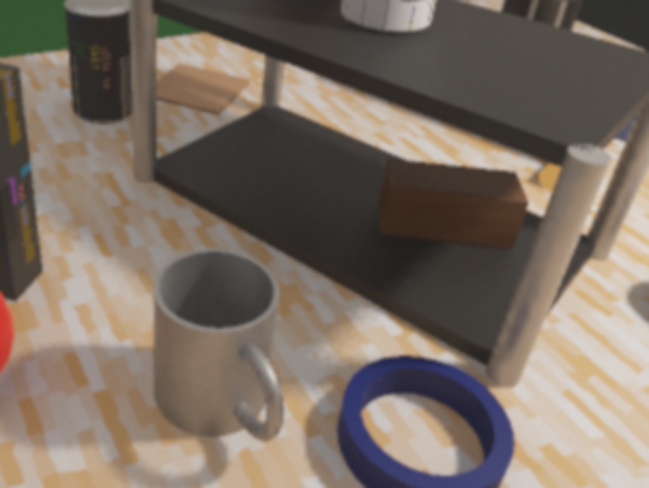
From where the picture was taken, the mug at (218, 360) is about 38.9 cm away.
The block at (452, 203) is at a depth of 57.5 cm.
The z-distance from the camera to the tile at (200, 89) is 79.0 cm.
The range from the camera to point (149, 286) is 52.3 cm.
